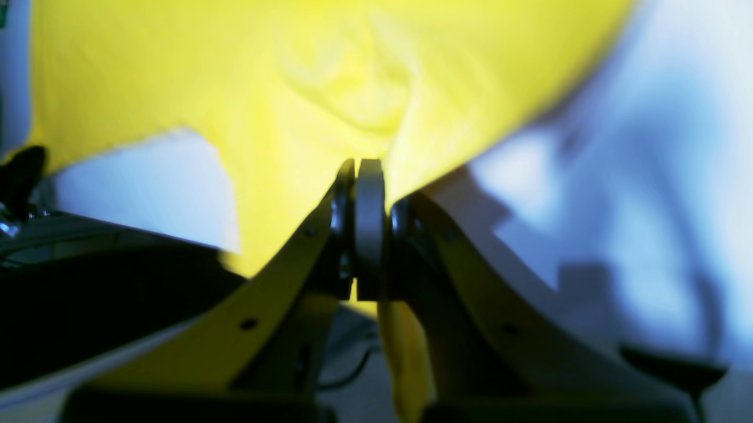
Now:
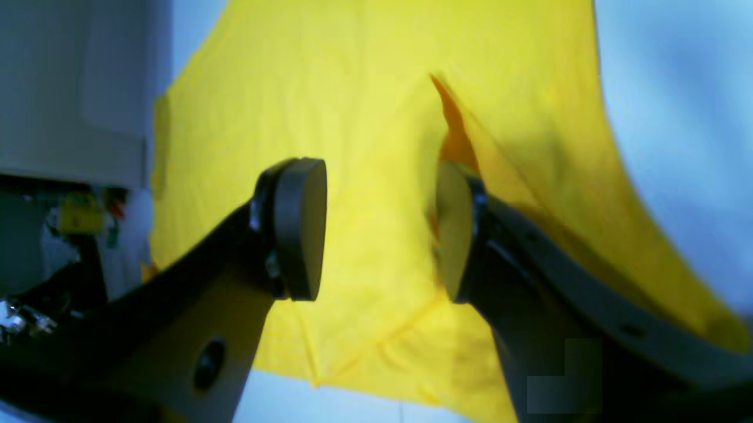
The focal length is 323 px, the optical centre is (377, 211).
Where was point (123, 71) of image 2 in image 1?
out of view
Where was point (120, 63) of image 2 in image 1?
out of view
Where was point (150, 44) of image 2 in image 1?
out of view
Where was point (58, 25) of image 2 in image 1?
out of view
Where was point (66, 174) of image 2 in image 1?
out of view
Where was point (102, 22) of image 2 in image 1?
out of view
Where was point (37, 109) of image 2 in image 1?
out of view
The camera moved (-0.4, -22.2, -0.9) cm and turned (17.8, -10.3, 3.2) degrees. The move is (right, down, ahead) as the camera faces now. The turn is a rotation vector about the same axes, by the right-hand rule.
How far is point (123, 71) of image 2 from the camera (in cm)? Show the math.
In image 1: out of view, so can't triangulate
Depth ≈ 62.1 cm
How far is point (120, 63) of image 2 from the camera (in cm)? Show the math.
In image 1: out of view, so can't triangulate
Depth ≈ 61.6 cm
